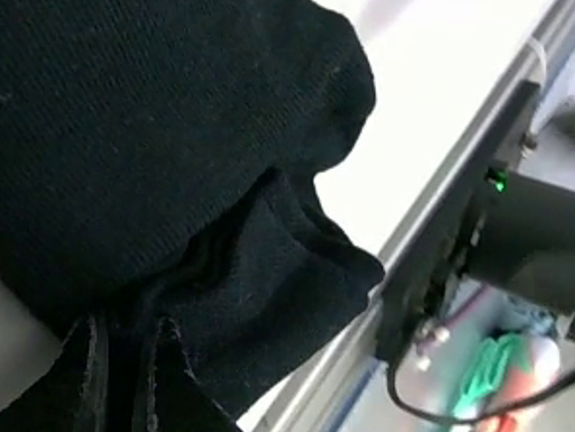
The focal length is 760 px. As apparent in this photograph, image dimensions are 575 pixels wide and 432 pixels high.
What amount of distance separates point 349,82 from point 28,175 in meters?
0.10

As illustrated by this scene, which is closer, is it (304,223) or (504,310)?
(304,223)

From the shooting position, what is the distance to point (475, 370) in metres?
0.80

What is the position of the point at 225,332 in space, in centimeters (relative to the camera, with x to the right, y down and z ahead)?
(-1.3, 2.4, 15.7)

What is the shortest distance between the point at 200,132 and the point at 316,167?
0.05 meters

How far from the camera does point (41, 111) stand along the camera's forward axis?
4.06 inches

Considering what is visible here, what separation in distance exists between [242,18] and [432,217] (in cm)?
26.1

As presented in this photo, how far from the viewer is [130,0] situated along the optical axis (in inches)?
4.39

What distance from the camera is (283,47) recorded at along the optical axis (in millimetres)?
160

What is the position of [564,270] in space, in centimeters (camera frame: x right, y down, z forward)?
(6.2, 1.2, 18.2)

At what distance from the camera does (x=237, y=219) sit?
0.16 m

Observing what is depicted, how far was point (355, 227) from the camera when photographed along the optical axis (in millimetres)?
290

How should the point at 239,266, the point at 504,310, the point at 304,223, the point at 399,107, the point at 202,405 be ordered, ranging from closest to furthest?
1. the point at 202,405
2. the point at 239,266
3. the point at 304,223
4. the point at 399,107
5. the point at 504,310

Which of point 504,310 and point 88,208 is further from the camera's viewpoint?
point 504,310

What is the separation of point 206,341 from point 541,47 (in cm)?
39.9

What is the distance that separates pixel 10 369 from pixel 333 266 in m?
0.08

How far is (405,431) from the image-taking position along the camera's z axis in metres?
0.58

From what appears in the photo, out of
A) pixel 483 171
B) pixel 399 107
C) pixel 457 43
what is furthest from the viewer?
pixel 483 171

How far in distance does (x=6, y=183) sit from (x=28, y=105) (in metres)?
0.01

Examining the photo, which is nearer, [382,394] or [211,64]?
[211,64]

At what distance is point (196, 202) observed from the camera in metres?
0.14

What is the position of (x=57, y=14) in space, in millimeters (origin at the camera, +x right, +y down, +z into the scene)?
(-31, -27, 99)

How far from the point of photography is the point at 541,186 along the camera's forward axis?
0.42 metres
